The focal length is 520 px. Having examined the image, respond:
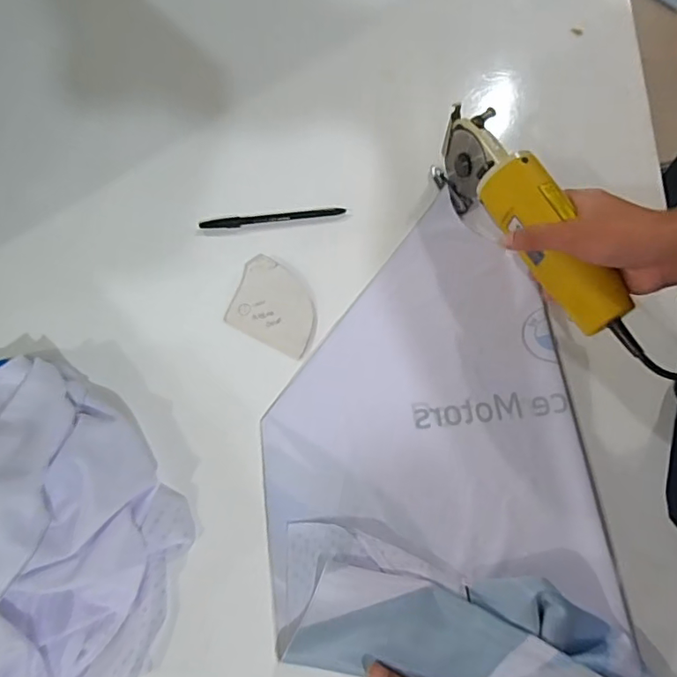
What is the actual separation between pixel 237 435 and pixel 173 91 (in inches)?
15.00

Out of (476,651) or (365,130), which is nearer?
(476,651)

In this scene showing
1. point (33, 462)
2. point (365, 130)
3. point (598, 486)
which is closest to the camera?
point (33, 462)

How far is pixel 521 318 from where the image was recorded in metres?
0.509

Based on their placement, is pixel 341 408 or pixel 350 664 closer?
pixel 350 664

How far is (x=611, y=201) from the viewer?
43.1 cm

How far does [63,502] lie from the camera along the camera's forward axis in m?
0.398

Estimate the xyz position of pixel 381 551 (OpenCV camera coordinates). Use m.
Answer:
(0.035, 0.173, 0.425)

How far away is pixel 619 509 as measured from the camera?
454 mm

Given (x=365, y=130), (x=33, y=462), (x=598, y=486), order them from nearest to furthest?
(x=33, y=462) < (x=598, y=486) < (x=365, y=130)

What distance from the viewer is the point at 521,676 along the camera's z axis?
388 millimetres

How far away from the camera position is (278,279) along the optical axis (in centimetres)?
50.5

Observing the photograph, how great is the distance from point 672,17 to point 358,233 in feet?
5.984

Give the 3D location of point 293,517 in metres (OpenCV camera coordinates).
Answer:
(-0.038, 0.149, 0.438)

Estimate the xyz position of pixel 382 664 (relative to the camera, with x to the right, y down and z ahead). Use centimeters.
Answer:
(3.3, 24.3, 39.1)

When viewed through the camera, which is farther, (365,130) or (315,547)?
(365,130)

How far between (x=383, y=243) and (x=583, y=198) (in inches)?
7.31

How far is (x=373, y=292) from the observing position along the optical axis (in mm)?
514

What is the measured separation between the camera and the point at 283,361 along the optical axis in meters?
0.483

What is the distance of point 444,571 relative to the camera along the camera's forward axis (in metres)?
0.423

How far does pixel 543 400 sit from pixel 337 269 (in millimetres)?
231

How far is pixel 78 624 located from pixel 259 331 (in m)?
0.270

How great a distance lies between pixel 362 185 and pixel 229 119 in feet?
0.527
